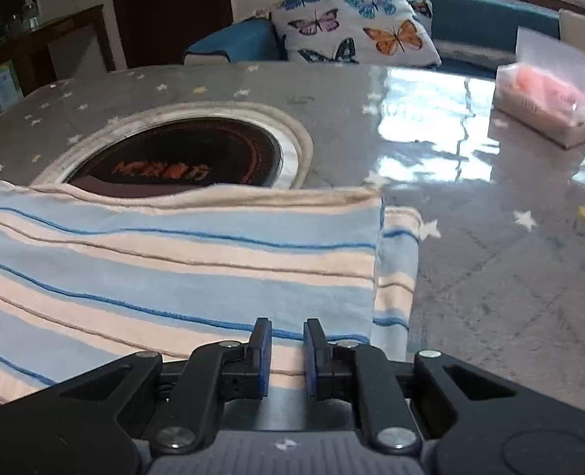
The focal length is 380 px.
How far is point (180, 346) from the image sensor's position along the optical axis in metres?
0.19

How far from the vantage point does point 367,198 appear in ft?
0.83

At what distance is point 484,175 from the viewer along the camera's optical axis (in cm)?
30.3

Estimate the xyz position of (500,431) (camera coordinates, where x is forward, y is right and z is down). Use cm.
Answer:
(5.3, 3.7, 3.4)

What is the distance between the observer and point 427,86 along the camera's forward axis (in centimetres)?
46.8

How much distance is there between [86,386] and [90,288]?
18.0 cm

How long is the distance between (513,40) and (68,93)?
72.21 inches

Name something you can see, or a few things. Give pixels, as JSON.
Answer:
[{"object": "clear plastic box", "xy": [547, 106]}]

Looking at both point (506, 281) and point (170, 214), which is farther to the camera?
point (170, 214)

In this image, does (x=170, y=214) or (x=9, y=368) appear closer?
(x=9, y=368)

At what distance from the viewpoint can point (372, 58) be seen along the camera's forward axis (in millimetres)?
1349

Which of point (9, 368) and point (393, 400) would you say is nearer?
point (393, 400)

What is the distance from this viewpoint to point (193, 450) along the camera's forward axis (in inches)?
2.12

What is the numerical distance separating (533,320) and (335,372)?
0.17 metres

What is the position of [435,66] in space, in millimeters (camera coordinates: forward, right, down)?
(1368, 596, -710)

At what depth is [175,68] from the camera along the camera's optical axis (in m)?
0.62

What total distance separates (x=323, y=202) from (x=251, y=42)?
1.35 m

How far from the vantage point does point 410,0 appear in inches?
56.23
